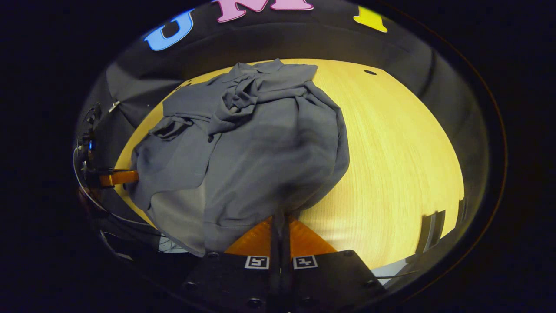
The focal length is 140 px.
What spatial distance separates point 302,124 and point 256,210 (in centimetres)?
15.2

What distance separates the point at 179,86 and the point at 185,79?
0.07m

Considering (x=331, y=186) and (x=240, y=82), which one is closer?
(x=331, y=186)

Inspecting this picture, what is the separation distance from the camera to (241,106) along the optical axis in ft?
0.73

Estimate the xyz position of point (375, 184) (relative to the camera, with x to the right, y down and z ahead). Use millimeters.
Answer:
(127, 36, 149)

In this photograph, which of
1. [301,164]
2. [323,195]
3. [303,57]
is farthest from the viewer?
[303,57]

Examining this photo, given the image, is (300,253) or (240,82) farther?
(240,82)

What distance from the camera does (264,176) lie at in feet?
0.56

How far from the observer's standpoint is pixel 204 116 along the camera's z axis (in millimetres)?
237

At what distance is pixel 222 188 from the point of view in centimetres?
16.8

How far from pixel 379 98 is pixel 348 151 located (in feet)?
0.80

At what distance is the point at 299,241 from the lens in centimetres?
9.3

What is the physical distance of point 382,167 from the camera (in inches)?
6.28

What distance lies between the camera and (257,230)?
4.43 inches

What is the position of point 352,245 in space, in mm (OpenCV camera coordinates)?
(83, 109, 112)

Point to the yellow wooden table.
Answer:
[391,152]

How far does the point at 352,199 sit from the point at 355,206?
0.44 inches

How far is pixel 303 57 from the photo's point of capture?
0.46m
